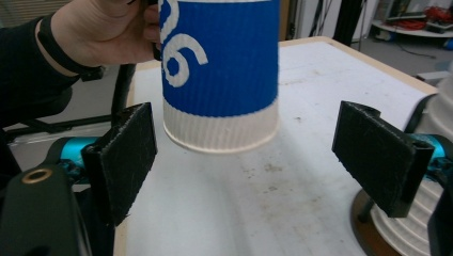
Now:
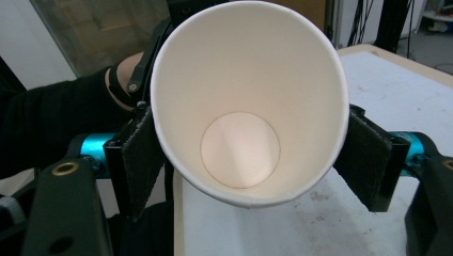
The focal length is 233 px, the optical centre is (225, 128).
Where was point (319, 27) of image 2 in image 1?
[283, 22]
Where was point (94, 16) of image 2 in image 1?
out of view
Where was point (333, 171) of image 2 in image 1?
[288, 145]
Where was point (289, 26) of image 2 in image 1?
out of view
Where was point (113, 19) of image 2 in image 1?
out of view
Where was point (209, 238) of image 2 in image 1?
[157, 210]
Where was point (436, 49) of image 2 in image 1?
[381, 55]
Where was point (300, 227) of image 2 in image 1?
[253, 197]
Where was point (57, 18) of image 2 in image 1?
out of view
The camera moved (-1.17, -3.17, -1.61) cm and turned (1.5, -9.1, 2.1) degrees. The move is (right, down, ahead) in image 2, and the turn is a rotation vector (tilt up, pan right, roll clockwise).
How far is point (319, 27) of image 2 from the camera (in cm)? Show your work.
Match in image 1: (283, 22)
Lens distortion: small
With the camera's turn undone = (283, 22) rotated by (-1.5, 9.1, -2.1) degrees = (319, 21)
Parallax in y = 21 - 27 = -6 px, too small to triangulate
Estimated depth: about 176.2 cm
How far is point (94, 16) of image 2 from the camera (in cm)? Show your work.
Match in image 1: out of view, so can't triangulate
Estimated depth: about 203.2 cm
